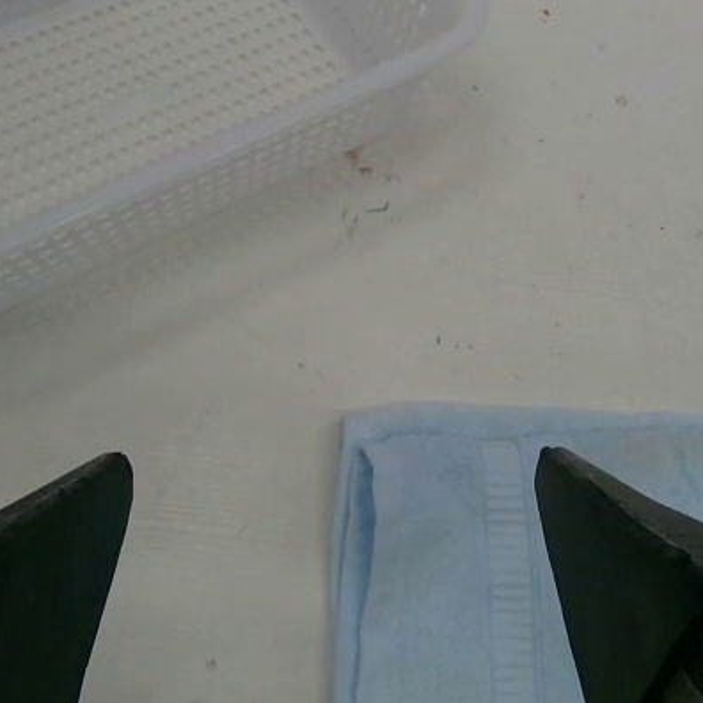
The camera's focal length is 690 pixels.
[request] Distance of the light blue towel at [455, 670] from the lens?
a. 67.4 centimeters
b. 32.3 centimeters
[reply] b
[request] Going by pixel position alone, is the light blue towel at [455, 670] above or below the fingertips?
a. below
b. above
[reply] a
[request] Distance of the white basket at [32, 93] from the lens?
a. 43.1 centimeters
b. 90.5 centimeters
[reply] a
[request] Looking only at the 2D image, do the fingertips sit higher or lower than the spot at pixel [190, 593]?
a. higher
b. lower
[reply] a
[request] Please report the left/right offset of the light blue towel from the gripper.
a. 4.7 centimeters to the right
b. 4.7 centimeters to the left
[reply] a
